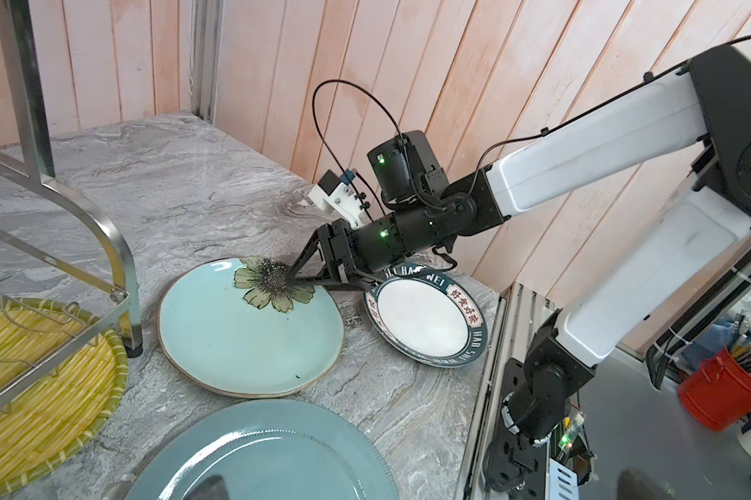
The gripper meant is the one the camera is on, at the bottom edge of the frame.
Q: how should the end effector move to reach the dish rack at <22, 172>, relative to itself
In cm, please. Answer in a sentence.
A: From the current fingertip position, the dish rack at <22, 172> is reached by moving 30.1 cm to the left, 1.8 cm up and 24.0 cm forward.
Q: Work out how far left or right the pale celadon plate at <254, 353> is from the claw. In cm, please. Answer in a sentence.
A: Seen from the wrist camera, the pale celadon plate at <254, 353> is offset from the fingertips by 18.4 cm to the left.
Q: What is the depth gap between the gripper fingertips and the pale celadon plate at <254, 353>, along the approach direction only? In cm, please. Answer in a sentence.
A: Looking down the gripper's axis, the fingertips are behind the pale celadon plate at <254, 353> by 29.5 cm.
